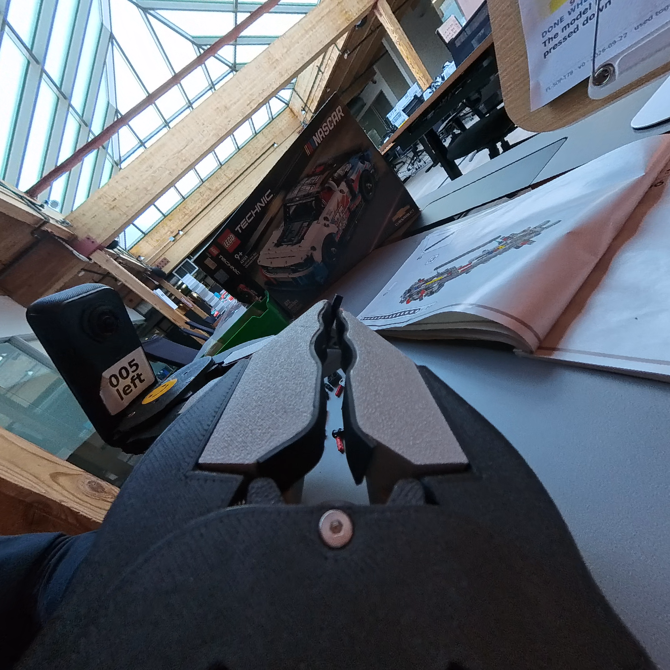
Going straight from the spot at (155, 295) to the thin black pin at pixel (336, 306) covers 561.9 centimetres.
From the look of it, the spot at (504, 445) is 6.9 centimetres from the camera.
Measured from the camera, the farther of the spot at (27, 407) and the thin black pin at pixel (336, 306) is the spot at (27, 407).
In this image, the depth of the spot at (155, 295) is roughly 479.7 centimetres.
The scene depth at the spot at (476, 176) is 48.5 centimetres.
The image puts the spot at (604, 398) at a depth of 12.9 centimetres.
